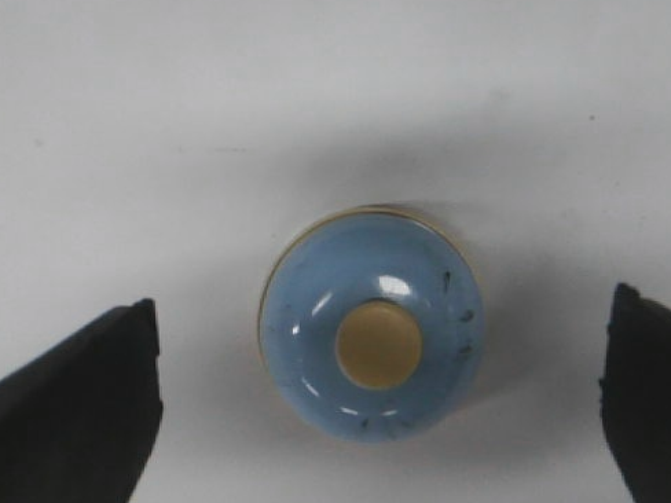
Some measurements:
The width across the top button at (377, 347) works out to 2 centimetres.
The picture puts the top button at (377, 347) at a depth of 15 centimetres.
